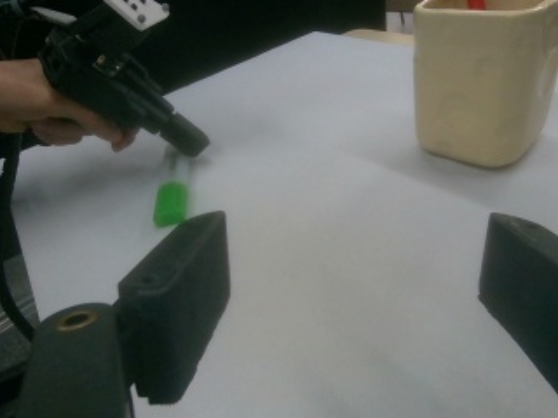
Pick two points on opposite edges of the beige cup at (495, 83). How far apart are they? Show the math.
Real span ≈ 9.5 cm
Edge pixels: (415, 83), (553, 83)
Span in pixels = 553 - 415 = 138 px
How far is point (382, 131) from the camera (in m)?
0.35
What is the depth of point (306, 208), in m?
0.29
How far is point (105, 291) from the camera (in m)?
0.25
